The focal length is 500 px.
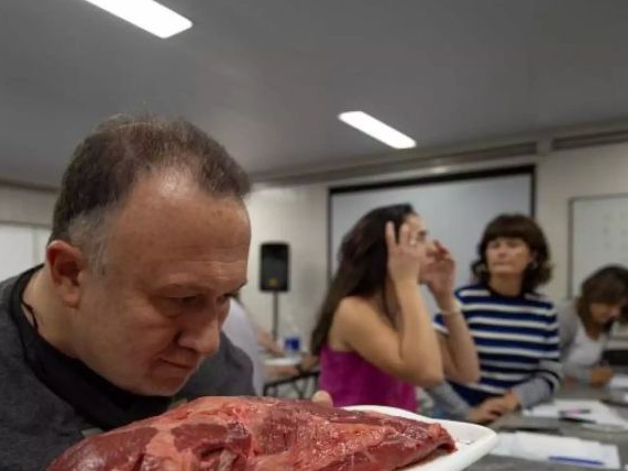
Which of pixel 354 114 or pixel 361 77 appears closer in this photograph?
pixel 361 77

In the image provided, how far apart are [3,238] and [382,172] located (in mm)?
4342

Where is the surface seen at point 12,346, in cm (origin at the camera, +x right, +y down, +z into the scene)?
(-50, 18, 81)

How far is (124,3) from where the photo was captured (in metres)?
2.50

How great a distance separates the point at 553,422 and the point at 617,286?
169cm

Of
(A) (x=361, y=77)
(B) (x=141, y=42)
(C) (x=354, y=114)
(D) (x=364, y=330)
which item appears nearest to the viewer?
(D) (x=364, y=330)

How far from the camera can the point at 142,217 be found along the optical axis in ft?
2.22

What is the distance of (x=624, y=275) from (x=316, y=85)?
2393 mm

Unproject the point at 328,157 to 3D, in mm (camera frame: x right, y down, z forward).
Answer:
(165, -930, 6017)

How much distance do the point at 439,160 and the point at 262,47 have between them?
3.22 meters

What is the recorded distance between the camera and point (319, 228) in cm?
667

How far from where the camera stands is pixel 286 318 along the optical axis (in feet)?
23.0

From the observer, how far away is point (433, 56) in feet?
10.4

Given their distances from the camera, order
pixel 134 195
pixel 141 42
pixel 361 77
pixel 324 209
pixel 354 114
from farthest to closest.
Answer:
1. pixel 324 209
2. pixel 354 114
3. pixel 361 77
4. pixel 141 42
5. pixel 134 195

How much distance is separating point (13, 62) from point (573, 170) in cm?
485

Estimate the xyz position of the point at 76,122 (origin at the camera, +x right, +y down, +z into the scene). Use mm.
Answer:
(-2085, -988, 4310)

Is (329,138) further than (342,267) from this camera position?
Yes

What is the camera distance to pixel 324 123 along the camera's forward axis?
15.0 feet

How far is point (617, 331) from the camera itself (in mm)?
4769

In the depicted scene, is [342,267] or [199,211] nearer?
[199,211]

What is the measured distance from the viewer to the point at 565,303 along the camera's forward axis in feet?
11.8

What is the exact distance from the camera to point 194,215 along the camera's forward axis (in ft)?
2.26

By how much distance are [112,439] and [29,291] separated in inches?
18.7
